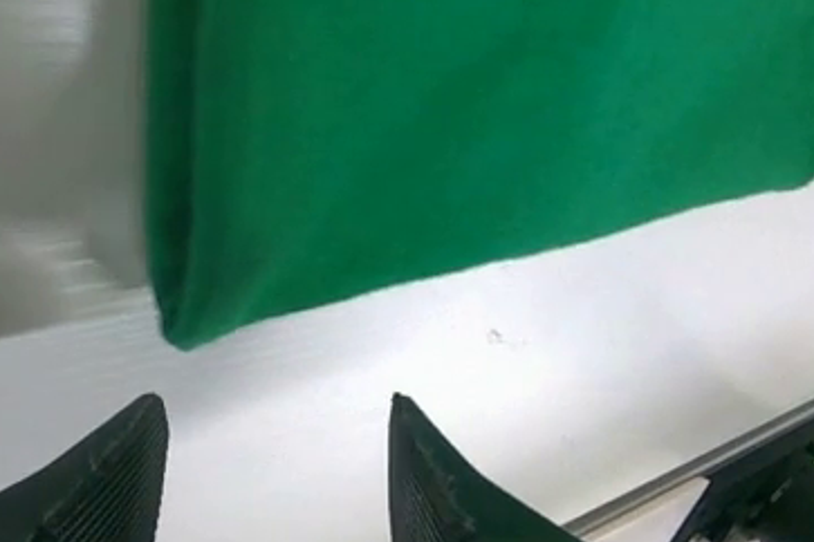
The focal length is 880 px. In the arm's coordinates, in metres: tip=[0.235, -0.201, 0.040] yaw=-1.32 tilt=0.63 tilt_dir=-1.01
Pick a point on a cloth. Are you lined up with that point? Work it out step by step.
Cloth: at (483, 12)
Going straight down, the gripper lands at: (220, 352)
Gap right in the image ~ 0.054 m
Gap up in the image ~ 0.051 m
Image right, in the arm's axes = (cos(yaw), sin(yaw)) = (cos(-1.32), sin(-1.32)) = (0.248, -0.969)
Image up, in the arm's axes = (-sin(yaw), cos(yaw)) = (0.969, 0.248)
Move = gap right * image right + gap up * image up = 0.054 * (0.248, -0.969) + 0.051 * (0.969, 0.248) = (0.063, -0.040) m
New position = tip + move = (0.235, -0.201) + (0.063, -0.040) = (0.298, -0.241) m
Distance to move = sqrt(0.063**2 + (-0.040)**2) = 0.075 m
Lined up (within 0.02 m)? 0.075 >= 0.02, so no
